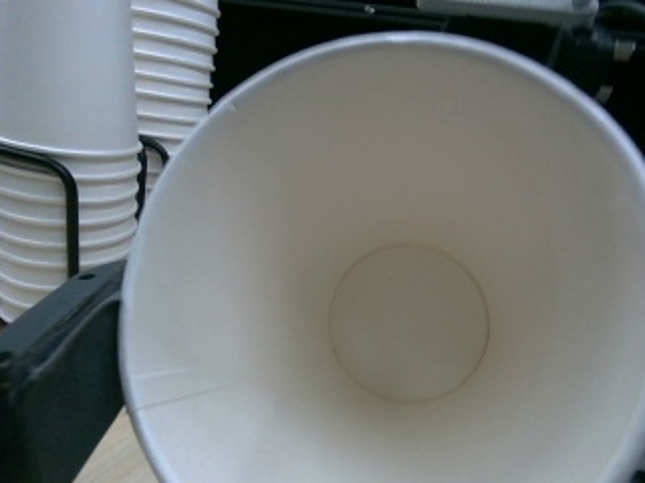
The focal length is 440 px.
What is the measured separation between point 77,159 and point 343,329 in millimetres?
201

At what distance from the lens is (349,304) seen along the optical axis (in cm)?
11.8

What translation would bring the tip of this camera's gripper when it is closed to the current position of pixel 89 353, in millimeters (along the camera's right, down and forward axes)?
(-44, 10, -46)

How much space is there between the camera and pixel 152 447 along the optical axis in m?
0.067

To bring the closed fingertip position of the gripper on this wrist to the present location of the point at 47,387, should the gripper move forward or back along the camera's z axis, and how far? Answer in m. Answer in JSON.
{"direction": "back", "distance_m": 0.054}

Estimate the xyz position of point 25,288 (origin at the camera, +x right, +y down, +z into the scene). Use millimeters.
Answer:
(-181, 29, 261)

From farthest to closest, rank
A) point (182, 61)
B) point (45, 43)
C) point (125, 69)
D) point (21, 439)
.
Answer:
point (182, 61)
point (125, 69)
point (45, 43)
point (21, 439)

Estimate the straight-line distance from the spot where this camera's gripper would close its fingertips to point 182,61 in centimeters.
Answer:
25.8

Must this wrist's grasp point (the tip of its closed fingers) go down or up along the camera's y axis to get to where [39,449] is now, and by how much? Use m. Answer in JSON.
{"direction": "down", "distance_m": 0.021}

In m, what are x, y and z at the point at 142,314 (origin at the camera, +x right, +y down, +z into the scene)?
(-0.031, 0.013, 0.074)

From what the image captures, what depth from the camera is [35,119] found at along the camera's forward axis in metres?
0.232

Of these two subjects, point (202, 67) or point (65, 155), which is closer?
point (65, 155)

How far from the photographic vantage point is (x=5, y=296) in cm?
26.8

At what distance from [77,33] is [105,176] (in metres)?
0.077

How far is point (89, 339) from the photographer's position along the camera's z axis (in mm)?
67

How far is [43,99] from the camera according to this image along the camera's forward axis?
0.756 ft

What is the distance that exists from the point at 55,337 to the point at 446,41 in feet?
0.239

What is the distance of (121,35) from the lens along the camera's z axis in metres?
0.247

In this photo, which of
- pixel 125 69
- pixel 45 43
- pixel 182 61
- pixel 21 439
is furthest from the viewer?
pixel 182 61

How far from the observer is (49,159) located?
23.4 centimetres

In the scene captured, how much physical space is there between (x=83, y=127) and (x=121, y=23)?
6.4cm

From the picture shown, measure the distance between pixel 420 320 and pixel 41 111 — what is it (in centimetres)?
23.1

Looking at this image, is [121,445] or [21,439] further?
[121,445]

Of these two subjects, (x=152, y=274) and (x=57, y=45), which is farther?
(x=57, y=45)

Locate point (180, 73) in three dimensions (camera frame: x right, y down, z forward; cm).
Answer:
(-10.1, -12.0, 31.0)

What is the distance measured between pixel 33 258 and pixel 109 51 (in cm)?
12.9

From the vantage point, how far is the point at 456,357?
10.6cm
